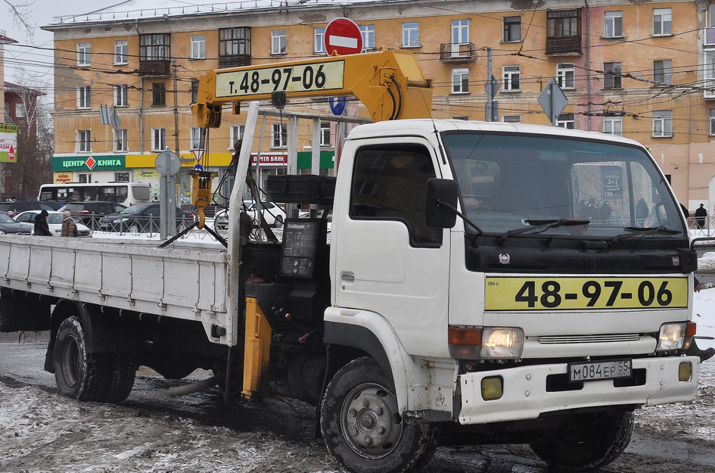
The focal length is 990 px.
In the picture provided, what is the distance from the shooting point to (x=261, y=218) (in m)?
7.21

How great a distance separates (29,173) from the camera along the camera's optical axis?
3124 inches

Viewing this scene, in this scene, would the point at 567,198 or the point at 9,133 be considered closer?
the point at 567,198

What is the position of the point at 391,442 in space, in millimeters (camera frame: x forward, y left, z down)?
(5922, -202, 1220)

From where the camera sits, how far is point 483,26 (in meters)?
54.0

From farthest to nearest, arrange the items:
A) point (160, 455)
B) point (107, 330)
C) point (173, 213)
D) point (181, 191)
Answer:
point (181, 191), point (173, 213), point (107, 330), point (160, 455)

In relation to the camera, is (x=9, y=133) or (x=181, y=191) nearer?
(x=181, y=191)

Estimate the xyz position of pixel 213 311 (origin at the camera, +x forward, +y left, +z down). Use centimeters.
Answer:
(702, 101, 53)

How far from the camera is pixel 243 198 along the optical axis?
7.08 meters

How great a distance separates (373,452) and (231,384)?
1.47 metres

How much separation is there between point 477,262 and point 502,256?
14 cm

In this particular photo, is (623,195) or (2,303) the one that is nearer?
(623,195)

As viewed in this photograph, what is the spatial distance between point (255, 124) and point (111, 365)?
302 cm

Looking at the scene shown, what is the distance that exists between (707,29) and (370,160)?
49.4 meters

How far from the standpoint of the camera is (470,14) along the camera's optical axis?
2128 inches

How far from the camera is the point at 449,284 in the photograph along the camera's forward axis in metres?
5.49

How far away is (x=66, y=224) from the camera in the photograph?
24.5m

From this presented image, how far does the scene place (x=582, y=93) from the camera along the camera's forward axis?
2112 inches

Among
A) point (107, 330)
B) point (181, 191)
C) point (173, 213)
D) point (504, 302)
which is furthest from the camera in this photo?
point (181, 191)

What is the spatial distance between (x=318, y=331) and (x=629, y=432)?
215cm

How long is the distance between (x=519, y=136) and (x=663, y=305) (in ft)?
4.37

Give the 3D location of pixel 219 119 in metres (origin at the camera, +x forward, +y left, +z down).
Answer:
(8.80, 1.23, -1.04)

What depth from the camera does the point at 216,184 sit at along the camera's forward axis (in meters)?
7.93
